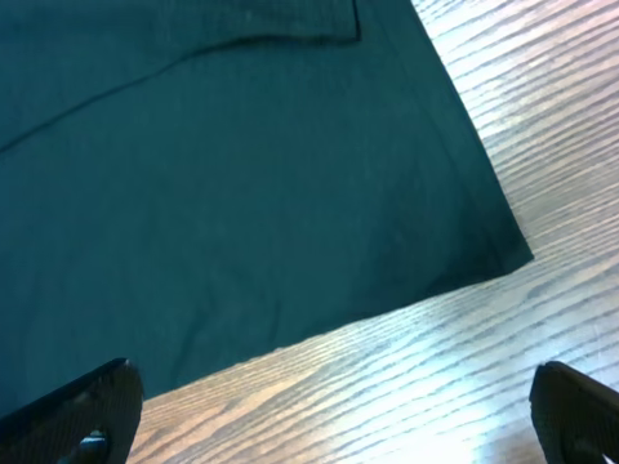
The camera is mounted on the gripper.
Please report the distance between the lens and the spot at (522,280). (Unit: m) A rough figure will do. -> 0.25 m.
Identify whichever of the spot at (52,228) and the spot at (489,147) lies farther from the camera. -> The spot at (52,228).
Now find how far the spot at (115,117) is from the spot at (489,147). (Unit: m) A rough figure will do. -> 0.26 m.
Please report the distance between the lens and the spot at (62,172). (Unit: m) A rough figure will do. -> 0.33 m.
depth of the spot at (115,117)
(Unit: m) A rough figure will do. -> 0.31 m.
